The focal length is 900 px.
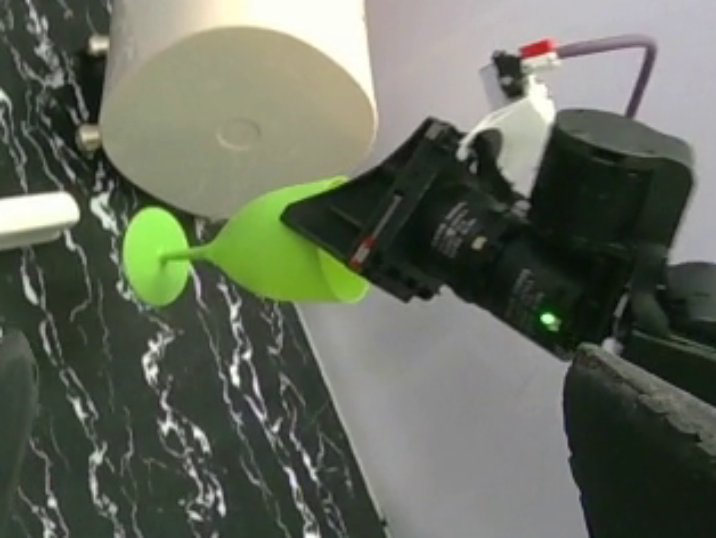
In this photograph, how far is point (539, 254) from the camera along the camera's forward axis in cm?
45.4

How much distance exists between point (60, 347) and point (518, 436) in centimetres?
45.8

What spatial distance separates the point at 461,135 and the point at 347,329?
514mm

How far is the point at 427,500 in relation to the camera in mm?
950

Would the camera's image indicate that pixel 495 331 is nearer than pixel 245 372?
No

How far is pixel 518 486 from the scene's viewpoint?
2.959 feet

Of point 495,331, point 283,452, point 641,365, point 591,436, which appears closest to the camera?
point 591,436

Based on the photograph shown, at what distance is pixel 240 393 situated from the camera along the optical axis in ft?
2.729

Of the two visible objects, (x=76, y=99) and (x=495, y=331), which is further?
(x=495, y=331)

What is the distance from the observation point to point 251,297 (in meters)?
0.912

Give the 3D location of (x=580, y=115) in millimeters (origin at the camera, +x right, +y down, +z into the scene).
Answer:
(106, -74, 434)

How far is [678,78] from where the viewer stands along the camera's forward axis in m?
0.808

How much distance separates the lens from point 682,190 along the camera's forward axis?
1.377 ft

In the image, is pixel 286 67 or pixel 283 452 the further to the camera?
pixel 283 452

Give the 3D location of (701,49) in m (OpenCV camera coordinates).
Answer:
(0.301, -0.194, 0.798)

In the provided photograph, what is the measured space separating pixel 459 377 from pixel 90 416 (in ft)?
1.310

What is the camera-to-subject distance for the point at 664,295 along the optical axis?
0.448m

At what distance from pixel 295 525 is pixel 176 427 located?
0.502 feet

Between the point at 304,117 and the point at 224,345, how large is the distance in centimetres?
23.3

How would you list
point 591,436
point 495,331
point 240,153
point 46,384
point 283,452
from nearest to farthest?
point 591,436
point 46,384
point 240,153
point 283,452
point 495,331

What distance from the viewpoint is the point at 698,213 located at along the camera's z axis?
2.615 feet

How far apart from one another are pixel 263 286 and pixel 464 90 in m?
0.411

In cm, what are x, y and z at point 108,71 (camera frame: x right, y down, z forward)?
(-21.7, -17.1, 76.1)
